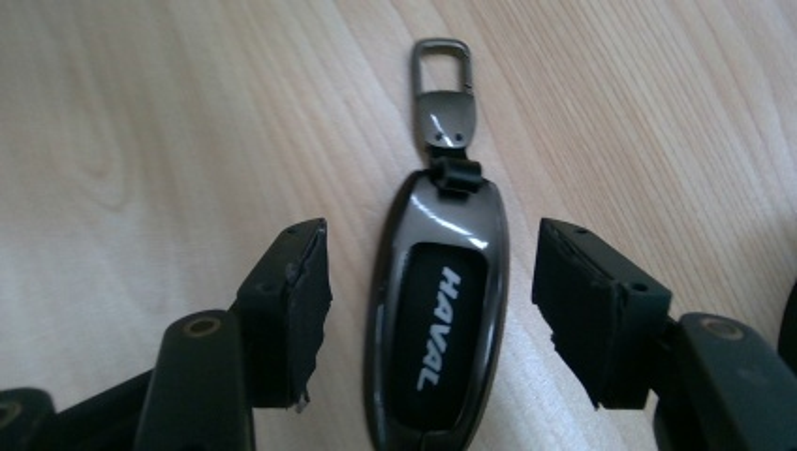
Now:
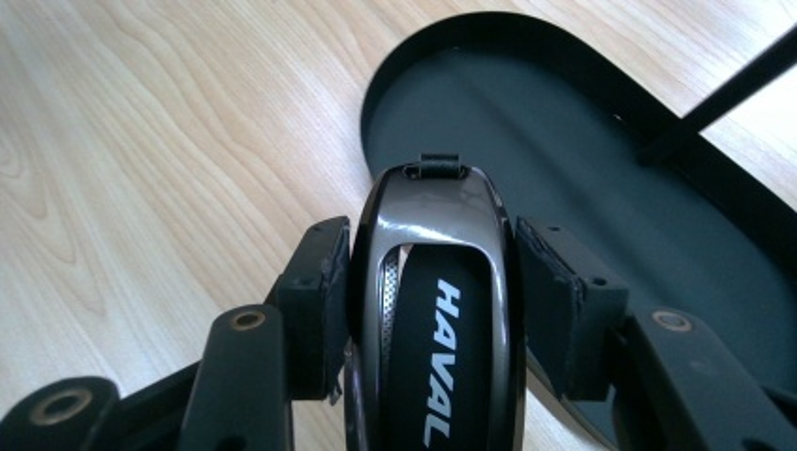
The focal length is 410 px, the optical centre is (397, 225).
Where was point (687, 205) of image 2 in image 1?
out of view
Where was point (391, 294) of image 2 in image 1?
moved
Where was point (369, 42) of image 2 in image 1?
out of view
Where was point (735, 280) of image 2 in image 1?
out of view
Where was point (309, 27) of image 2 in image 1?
[699, 65]
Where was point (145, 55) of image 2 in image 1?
[392, 25]
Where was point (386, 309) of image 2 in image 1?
moved
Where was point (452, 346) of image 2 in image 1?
moved
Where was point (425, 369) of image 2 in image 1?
moved
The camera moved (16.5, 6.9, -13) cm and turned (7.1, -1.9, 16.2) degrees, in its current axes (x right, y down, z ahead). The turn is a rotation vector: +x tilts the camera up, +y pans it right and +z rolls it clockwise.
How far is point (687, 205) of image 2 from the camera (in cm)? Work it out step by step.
In image 1: out of view, so can't triangulate
Depth ≈ 24.4 cm
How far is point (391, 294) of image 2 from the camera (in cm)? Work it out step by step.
In image 1: it moved, so can't triangulate
Depth ≈ 8.3 cm
